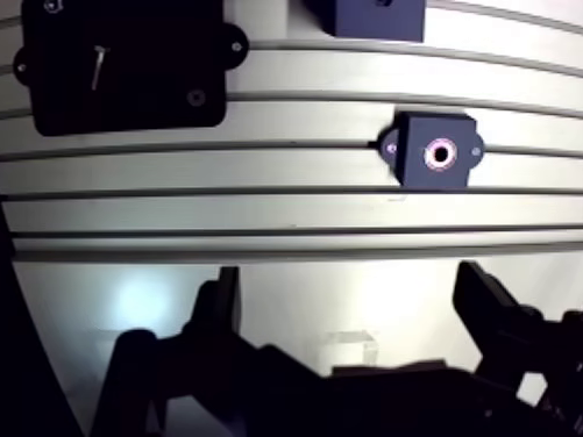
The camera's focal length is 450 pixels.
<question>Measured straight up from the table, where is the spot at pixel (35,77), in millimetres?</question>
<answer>19 millimeters</answer>
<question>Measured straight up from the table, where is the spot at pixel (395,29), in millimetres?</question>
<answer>74 millimeters</answer>
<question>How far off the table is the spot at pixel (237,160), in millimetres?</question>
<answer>0 millimeters</answer>
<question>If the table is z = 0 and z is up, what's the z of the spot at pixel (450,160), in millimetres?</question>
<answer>25 millimeters</answer>
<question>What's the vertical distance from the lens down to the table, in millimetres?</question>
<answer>432 millimeters</answer>
